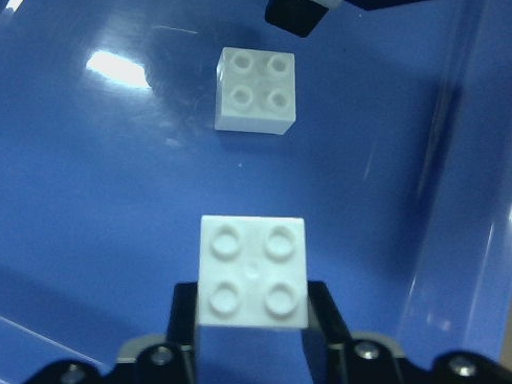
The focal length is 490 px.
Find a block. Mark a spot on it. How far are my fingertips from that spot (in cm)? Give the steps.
Where the fingertips would meet: at (249, 312), depth ≈ 16.0 cm
Block: at (251, 278), depth ≈ 14.1 cm
Forward = object depth - fingertip depth = 14.1 - 16.0 = -1.9 cm
Right of the fingertips ≈ -0.1 cm
Down from the fingertips ≈ -1.7 cm
Distance = sqrt(forward^2 + right^2 + down^2) = sqrt((-1.9)^2 + (-0.1)^2 + (-1.7)^2) = 2.6 cm
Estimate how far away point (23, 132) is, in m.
0.208
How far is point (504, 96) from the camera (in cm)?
21.5
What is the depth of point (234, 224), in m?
0.147
